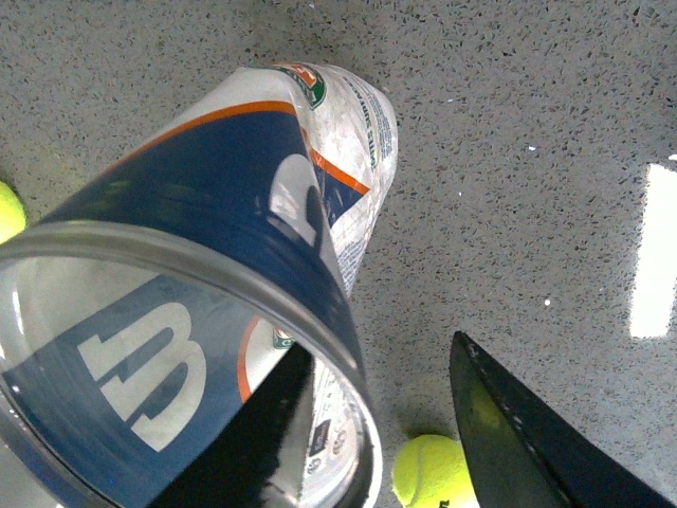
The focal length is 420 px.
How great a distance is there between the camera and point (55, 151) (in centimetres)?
28.8

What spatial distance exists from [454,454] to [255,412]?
12.59 inches

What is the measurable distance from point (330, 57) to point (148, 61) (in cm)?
10.9

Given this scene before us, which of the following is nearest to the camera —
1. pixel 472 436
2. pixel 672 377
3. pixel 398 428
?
pixel 472 436

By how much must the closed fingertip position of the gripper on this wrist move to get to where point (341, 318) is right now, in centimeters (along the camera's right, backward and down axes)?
(-0.8, 2.1, -1.0)

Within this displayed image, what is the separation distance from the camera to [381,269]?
0.289 metres

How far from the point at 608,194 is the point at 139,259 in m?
0.260

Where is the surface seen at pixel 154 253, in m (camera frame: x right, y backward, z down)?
(-0.029, -0.066, -0.001)

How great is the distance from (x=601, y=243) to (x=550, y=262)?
0.031m

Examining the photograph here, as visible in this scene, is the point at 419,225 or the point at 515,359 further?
the point at 515,359

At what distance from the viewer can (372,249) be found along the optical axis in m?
0.283

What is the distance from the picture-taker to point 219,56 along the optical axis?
23.8 centimetres

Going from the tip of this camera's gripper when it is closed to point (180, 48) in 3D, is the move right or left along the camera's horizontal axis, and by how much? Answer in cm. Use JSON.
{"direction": "left", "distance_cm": 9.9}

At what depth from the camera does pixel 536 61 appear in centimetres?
21.5

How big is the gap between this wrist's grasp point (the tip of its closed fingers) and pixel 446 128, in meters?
0.175

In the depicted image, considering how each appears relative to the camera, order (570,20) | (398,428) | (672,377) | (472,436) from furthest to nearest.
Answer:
(398,428) > (672,377) > (570,20) > (472,436)

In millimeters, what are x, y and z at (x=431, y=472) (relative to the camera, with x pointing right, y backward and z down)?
(73, -329, 166)

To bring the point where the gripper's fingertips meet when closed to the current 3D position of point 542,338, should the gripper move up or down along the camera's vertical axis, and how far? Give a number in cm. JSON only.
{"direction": "down", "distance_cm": 3.4}

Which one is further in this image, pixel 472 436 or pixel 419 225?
pixel 419 225

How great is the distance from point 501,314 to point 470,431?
221mm

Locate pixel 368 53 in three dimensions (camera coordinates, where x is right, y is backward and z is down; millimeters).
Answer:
(17, -226, -111)

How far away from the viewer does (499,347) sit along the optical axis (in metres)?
0.307

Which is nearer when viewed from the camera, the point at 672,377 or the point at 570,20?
the point at 570,20

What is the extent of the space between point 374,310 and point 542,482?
0.794 feet

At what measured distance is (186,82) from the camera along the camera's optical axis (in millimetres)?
248

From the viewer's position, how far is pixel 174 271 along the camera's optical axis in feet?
0.217

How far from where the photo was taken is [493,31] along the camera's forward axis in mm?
211
